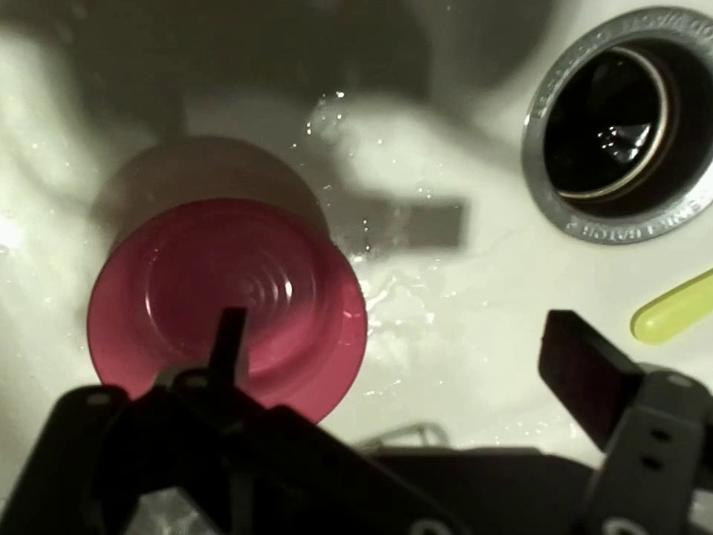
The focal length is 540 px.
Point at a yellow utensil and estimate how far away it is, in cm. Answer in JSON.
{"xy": [701, 297], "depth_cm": 28.5}
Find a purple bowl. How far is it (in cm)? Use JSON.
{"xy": [278, 312], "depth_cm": 25.4}
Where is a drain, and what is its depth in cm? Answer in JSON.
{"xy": [597, 222], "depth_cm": 28.0}
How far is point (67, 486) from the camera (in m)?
0.085
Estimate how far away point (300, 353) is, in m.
0.258
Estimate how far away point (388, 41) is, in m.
0.247
